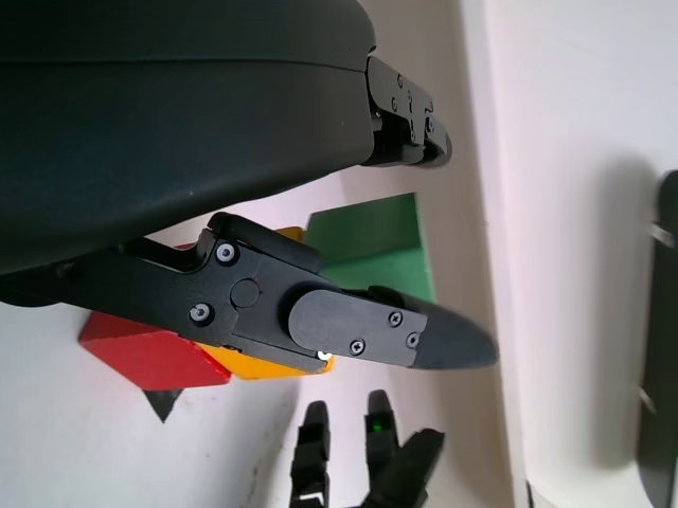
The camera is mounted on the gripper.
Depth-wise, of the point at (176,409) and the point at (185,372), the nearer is the point at (185,372).
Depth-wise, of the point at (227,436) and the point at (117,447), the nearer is the point at (117,447).
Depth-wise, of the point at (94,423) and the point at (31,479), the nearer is the point at (31,479).
